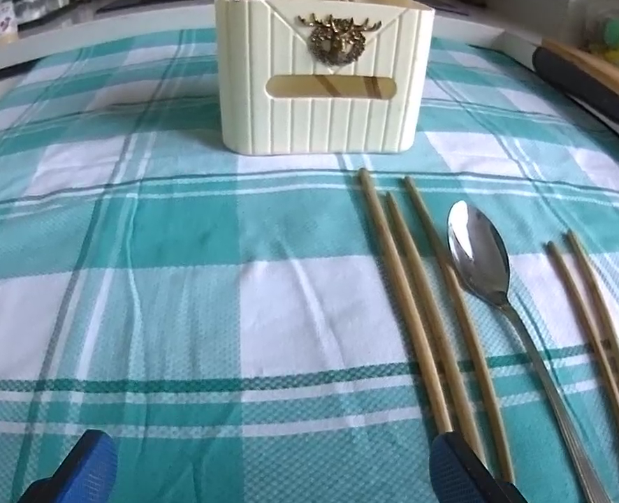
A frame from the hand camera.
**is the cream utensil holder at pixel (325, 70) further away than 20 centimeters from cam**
Yes

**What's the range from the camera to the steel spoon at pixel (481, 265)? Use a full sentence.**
The z-distance from the camera to the steel spoon at pixel (481, 265) is 23.7 centimeters.

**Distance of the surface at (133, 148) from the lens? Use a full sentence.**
The surface at (133, 148) sits 34.2 centimeters from the camera.

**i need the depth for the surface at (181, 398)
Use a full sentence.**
Seen from the camera, the surface at (181, 398) lies at a depth of 17.2 centimeters.

